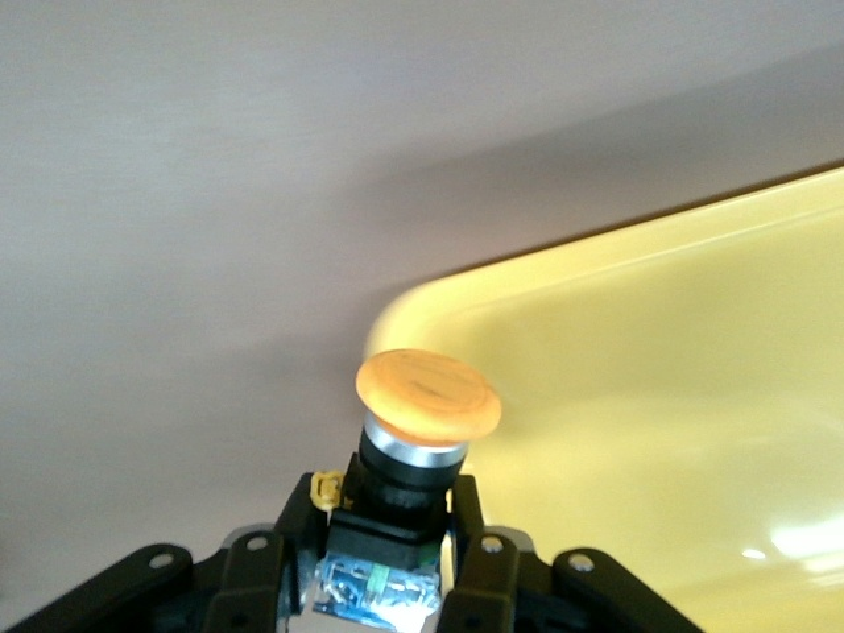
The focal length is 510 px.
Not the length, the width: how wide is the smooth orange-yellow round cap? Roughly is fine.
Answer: Probably around 0.04 meters.
